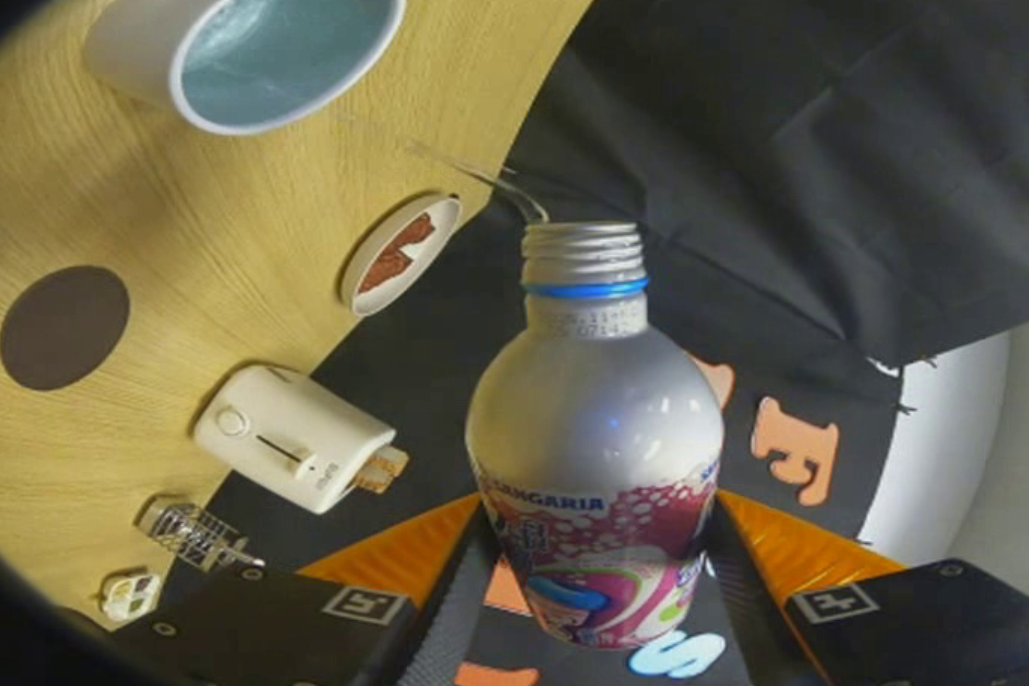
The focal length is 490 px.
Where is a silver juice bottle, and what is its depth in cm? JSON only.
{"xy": [592, 410], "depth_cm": 10.1}
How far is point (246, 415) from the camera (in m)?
0.380
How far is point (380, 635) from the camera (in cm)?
6.5
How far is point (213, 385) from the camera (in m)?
0.352
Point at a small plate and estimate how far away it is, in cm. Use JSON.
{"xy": [437, 207], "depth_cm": 53.1}
